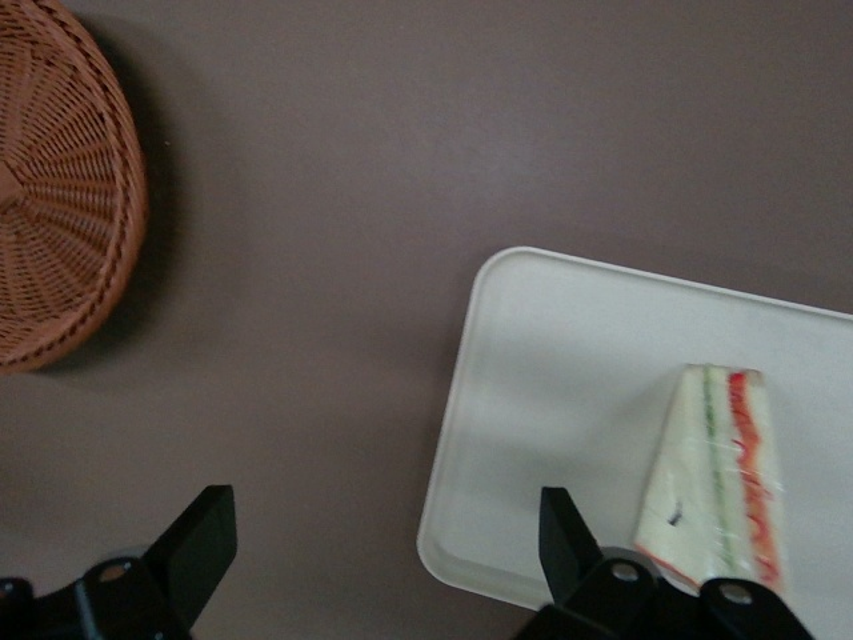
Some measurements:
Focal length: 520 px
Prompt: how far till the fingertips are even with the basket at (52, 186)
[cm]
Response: It's 26.4 centimeters.

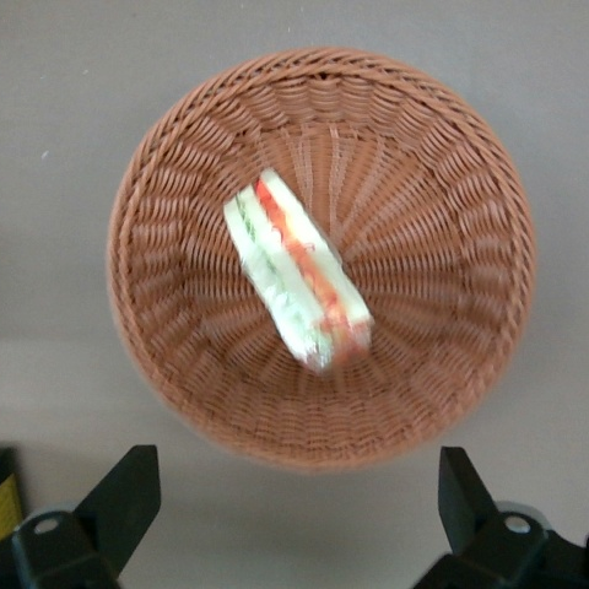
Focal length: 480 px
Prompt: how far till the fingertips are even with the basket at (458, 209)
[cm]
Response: It's 20.7 centimeters.

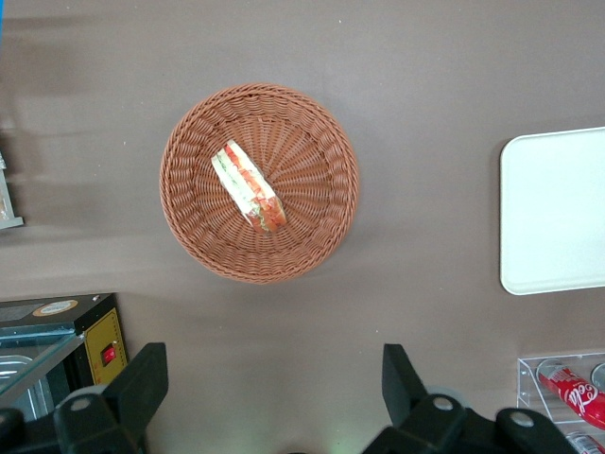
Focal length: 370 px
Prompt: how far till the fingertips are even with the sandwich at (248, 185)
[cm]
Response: It's 33.3 centimeters.

